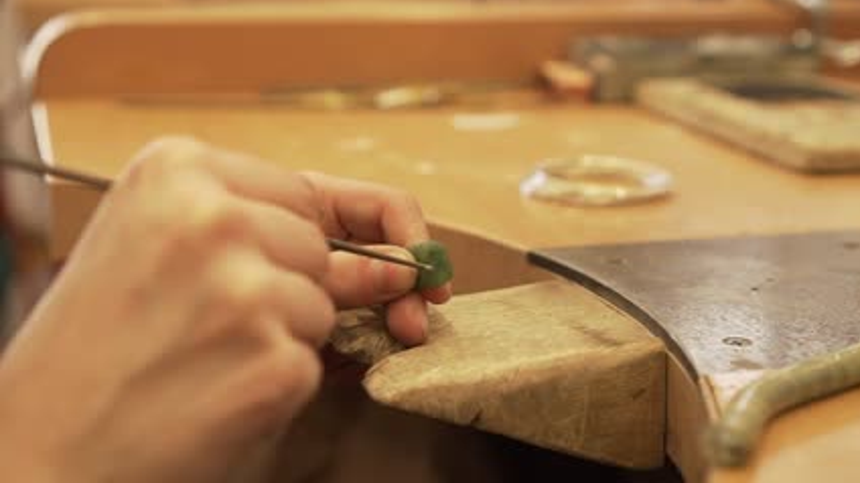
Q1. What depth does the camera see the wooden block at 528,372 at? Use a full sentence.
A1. The distance from the camera to the wooden block at 528,372 is 58.1 centimeters.

